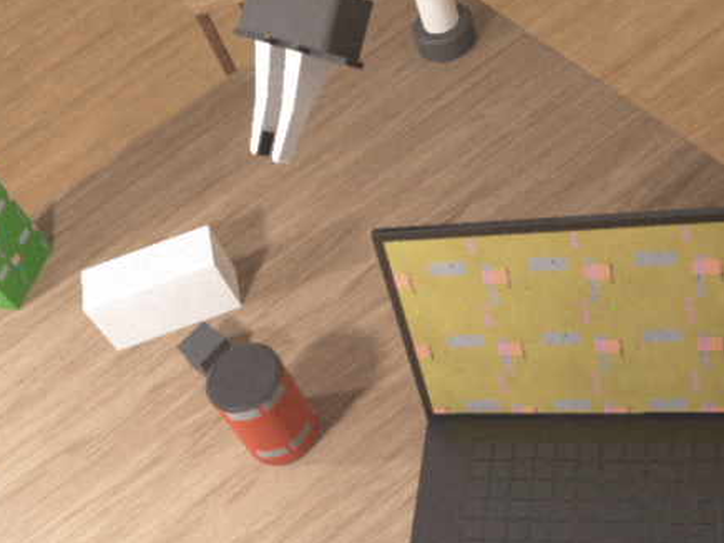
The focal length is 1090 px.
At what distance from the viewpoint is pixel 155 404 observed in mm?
1127

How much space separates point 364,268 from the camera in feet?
3.792

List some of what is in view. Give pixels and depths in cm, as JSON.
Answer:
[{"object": "cube", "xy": [203, 347], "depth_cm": 110.2}, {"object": "block", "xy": [160, 288], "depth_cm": 112.6}, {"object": "can", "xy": [261, 404], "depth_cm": 95.5}]

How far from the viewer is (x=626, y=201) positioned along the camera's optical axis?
43.62 inches

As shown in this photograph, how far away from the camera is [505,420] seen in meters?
0.982

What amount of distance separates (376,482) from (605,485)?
209mm

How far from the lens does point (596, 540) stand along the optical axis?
2.917 feet

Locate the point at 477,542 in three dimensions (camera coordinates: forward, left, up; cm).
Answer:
(91.7, -9.8, -23.0)

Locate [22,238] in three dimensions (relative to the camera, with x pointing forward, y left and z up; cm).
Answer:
(126.8, 39.4, 3.8)

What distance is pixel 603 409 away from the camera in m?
0.946

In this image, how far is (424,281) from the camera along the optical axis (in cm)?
89.4

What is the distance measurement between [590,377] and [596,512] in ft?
0.371

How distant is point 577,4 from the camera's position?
2685 mm

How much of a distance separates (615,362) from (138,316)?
20.09 inches
